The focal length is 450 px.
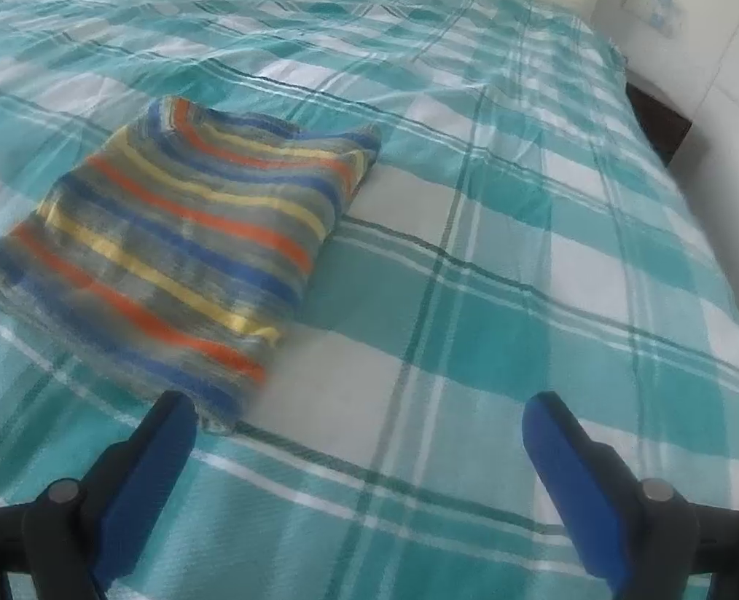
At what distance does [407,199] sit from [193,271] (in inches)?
7.08

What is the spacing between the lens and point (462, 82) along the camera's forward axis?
0.582m

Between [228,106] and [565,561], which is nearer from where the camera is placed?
[565,561]

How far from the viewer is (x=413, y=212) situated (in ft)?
1.108

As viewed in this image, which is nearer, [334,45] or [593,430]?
[593,430]

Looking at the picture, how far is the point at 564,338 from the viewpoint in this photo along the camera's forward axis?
295mm

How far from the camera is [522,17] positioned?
108.0 cm

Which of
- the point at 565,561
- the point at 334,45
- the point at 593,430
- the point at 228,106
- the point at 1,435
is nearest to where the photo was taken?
the point at 1,435

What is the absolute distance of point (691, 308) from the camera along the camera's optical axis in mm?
345

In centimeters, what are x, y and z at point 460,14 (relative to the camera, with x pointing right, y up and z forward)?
(24.3, 73.8, 97.9)

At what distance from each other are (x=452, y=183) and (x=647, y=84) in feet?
5.084

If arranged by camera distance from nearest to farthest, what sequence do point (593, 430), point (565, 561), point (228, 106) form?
point (565, 561)
point (593, 430)
point (228, 106)

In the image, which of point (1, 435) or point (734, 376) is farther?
point (734, 376)

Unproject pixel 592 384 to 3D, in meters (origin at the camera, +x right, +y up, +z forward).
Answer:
(0.151, -0.059, 0.275)

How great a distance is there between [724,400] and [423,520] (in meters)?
0.284

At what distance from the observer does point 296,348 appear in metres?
0.242

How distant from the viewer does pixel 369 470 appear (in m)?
0.207

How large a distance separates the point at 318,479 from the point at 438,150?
12.65 inches

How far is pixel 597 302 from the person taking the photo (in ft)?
1.064

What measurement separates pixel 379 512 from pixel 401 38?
79.1 centimetres

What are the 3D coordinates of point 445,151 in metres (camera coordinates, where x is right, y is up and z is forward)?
(0.074, 0.142, 0.411)

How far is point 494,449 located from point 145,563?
185mm

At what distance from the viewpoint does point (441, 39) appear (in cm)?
78.5
